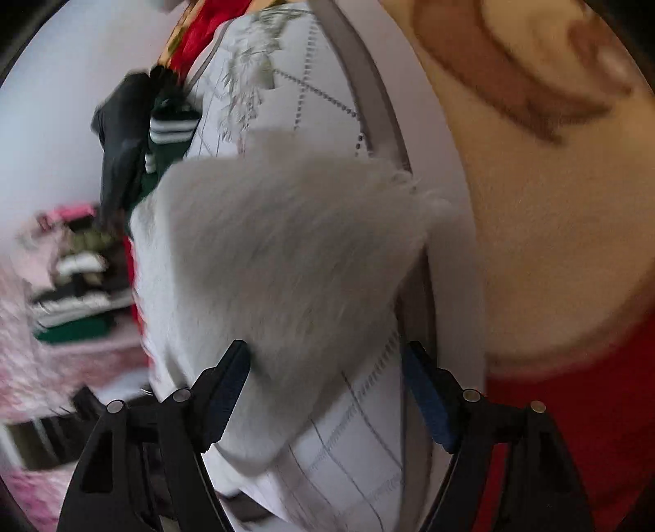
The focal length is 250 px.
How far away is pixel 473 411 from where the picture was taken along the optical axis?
0.061 metres

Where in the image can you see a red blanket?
(573,430)

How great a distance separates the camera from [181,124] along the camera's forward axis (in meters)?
0.254

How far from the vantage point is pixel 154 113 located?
0.244 meters

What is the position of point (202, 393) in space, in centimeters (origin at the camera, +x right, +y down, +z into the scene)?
(-4.3, 4.1, 7.5)

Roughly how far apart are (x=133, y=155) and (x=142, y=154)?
0.054ft

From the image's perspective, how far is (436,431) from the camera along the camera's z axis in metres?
0.068

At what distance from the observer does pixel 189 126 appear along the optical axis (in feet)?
0.844

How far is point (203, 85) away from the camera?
0.236 m

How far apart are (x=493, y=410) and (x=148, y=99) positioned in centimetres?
54.9

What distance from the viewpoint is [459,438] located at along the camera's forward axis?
56 millimetres

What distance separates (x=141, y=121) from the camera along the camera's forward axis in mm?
268

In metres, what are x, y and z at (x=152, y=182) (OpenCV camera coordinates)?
(-0.294, -0.162, 0.331)
